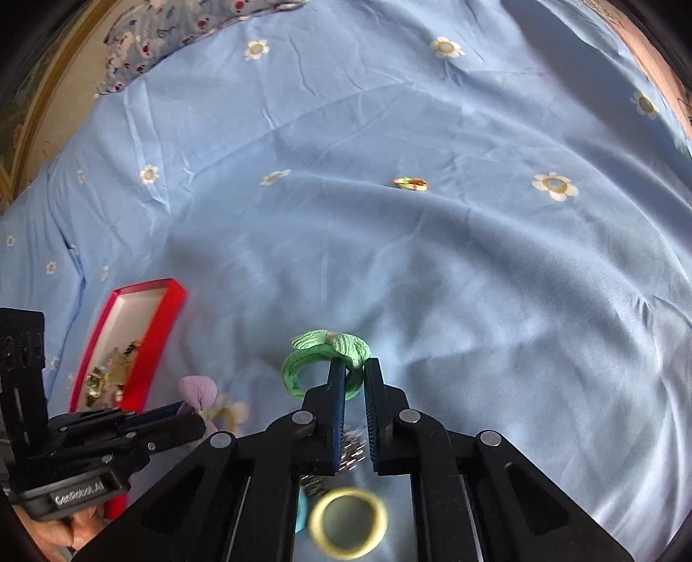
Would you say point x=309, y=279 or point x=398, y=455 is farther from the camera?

Point x=309, y=279

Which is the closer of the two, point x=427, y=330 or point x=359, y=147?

Point x=427, y=330

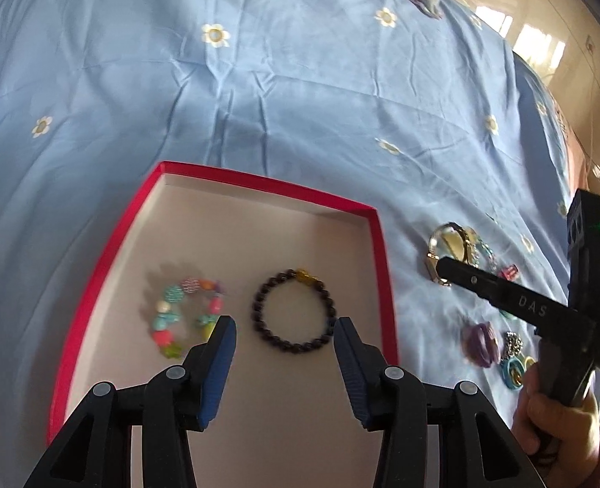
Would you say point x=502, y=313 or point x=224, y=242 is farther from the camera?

Point x=502, y=313

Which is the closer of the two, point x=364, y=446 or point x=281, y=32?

Point x=364, y=446

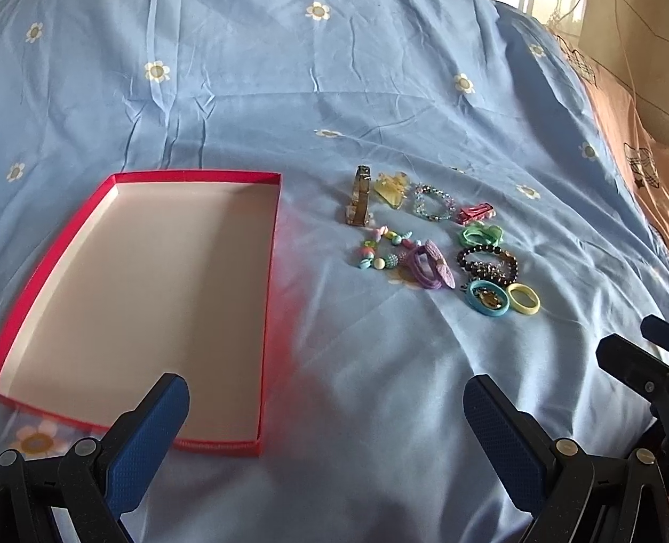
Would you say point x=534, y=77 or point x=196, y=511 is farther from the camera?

Point x=534, y=77

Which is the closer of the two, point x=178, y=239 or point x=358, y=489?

Point x=358, y=489

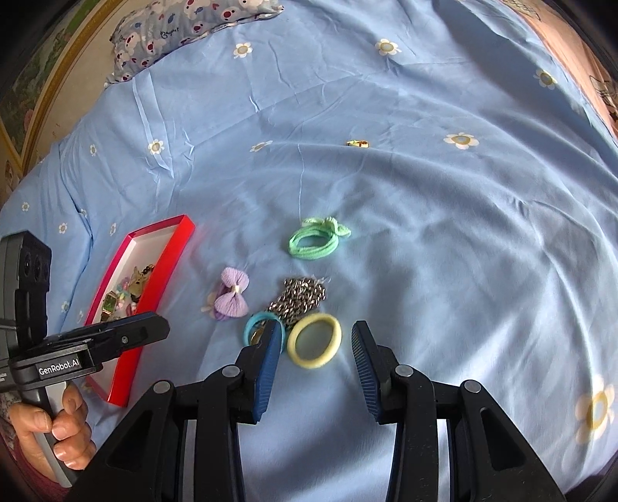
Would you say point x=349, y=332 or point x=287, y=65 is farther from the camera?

Point x=287, y=65

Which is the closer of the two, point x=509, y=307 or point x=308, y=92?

Point x=509, y=307

